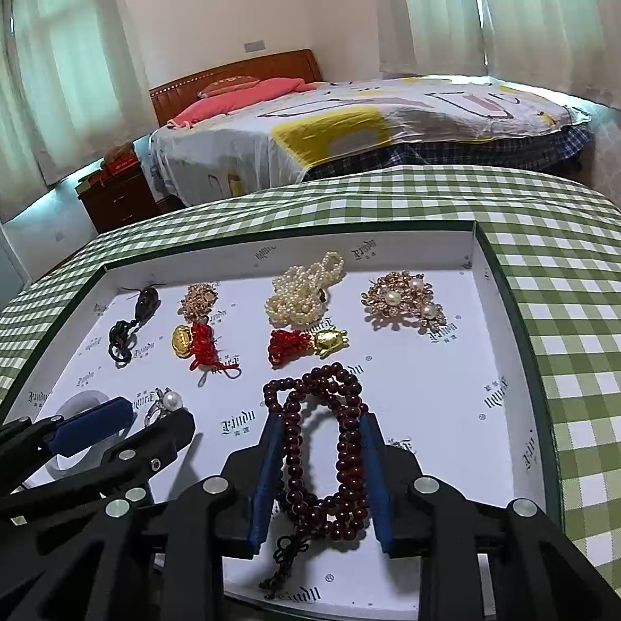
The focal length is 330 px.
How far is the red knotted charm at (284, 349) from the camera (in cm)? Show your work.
Actual size ≈ 2.4 cm
Opposite edges: (268, 349), (312, 349)
Size in pixels = 312 - 268 = 44 px
Depth = focal length * actual size / size in pixels = 330 * 2.4 / 44 = 18.0 cm
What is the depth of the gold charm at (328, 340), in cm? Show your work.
Actual size ≈ 2.0 cm
Opposite edges: (314, 348), (347, 331)
Size in pixels = sqrt((347 - 314)^2 + (348 - 331)^2) = 37 px
Depth = focal length * actual size / size in pixels = 330 * 2.0 / 37 = 17.8 cm
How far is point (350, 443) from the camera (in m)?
0.13
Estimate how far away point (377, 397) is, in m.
0.15
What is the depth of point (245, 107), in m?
1.54
